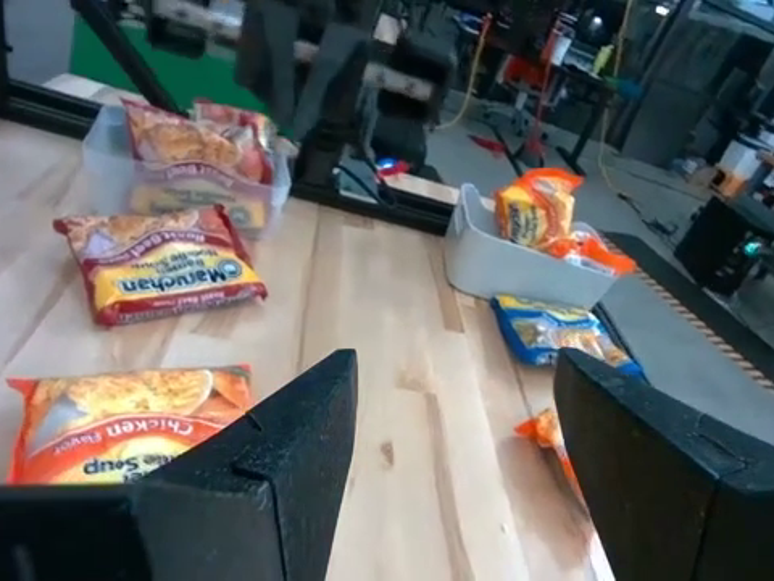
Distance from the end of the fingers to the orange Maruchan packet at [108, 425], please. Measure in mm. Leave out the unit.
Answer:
263
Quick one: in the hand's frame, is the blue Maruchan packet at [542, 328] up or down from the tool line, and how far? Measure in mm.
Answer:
down 170
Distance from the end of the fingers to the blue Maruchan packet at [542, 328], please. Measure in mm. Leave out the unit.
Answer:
442
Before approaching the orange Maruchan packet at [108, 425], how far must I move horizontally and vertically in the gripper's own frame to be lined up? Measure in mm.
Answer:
left 183 / down 117
